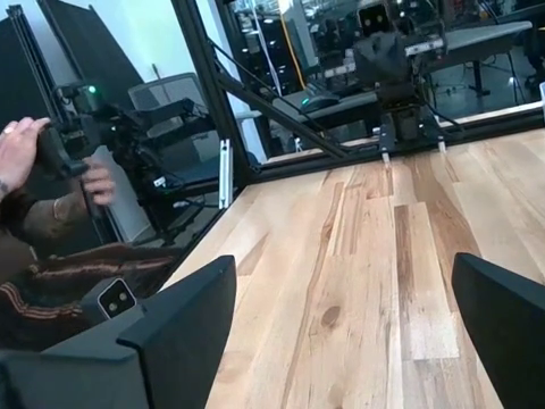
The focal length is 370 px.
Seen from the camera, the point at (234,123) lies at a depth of 80.9 centimetres.
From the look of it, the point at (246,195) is 77.7 centimetres from the camera.
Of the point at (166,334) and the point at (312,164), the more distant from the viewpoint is the point at (312,164).
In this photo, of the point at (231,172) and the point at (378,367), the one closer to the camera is the point at (378,367).
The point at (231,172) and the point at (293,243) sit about 34.0 centimetres from each other.
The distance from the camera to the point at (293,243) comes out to 51.8 centimetres.
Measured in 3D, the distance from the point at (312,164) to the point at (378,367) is 54.9 centimetres.
